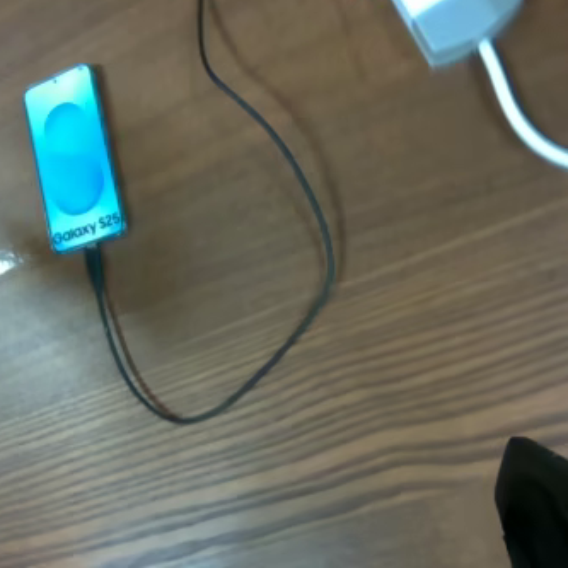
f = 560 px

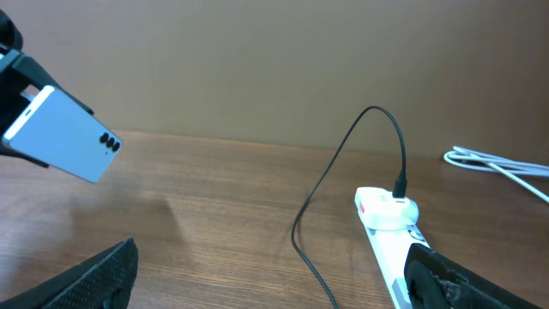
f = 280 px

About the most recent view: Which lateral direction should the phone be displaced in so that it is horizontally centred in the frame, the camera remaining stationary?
right
